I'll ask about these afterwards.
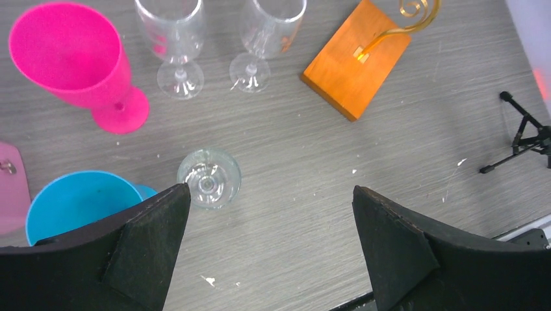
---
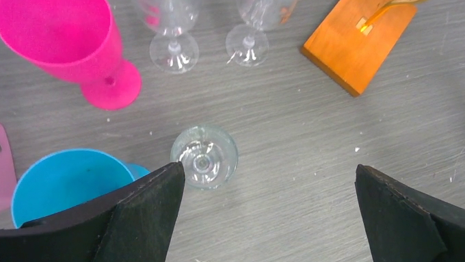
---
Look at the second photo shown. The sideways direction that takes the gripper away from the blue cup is right.
